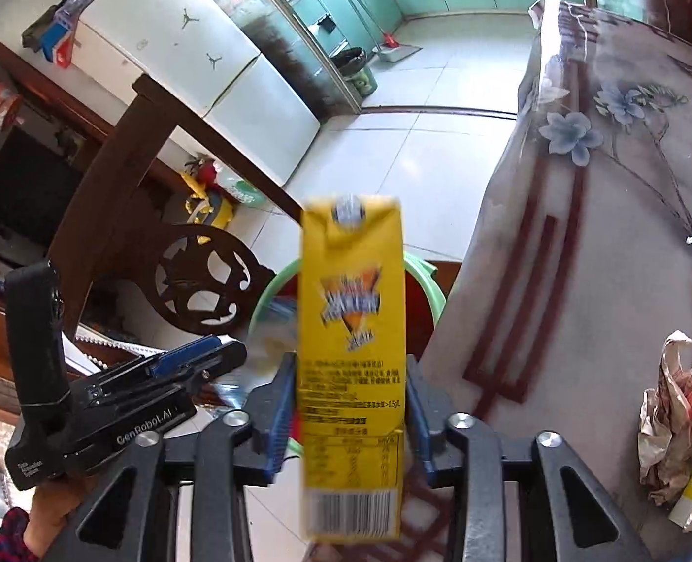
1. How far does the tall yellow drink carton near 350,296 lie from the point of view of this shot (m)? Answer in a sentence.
The distance from the camera to the tall yellow drink carton near 350,296 is 0.10 meters.
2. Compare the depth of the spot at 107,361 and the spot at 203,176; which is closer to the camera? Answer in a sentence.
The nearer to the camera, of the spot at 107,361 and the spot at 203,176, is the spot at 107,361.
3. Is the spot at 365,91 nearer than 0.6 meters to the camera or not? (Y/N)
N.
